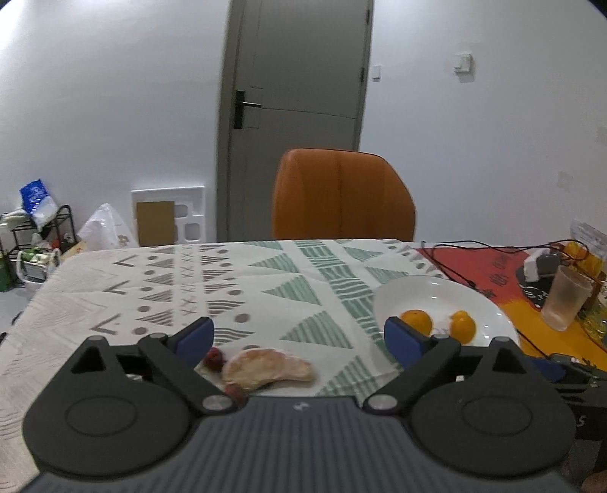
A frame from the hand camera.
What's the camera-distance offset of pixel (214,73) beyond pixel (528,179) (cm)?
64.1
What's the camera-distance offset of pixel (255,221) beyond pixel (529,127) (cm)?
114.3
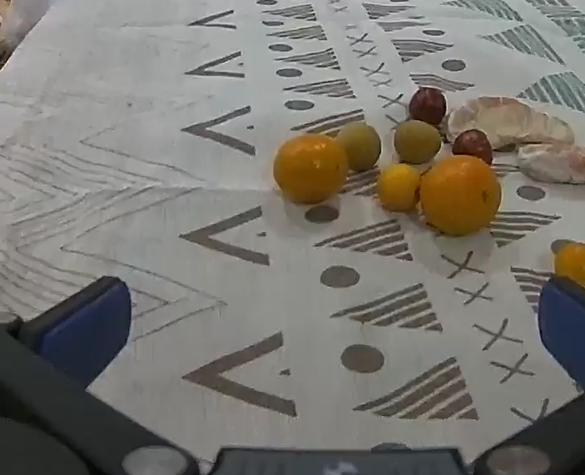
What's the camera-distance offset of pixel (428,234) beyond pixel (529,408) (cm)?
8.0
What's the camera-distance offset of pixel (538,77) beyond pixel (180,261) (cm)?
14.3
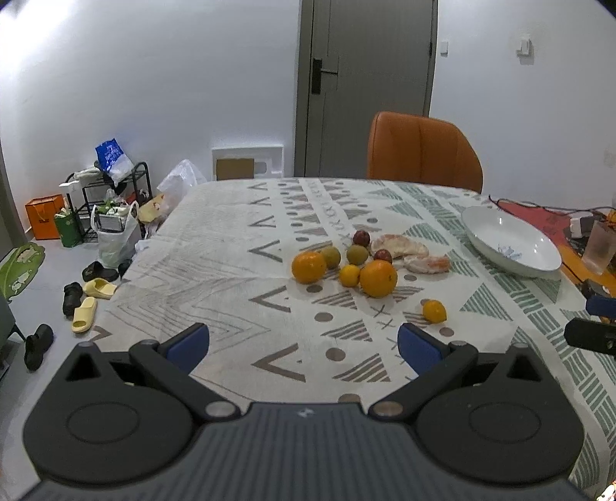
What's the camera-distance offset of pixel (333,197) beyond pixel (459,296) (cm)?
22.2
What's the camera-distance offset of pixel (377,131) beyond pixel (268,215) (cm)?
33.1
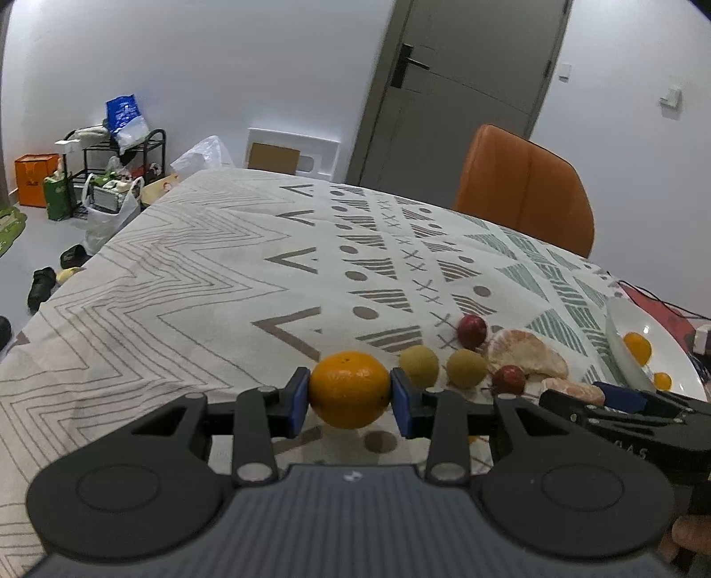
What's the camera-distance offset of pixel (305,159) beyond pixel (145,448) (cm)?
146.2
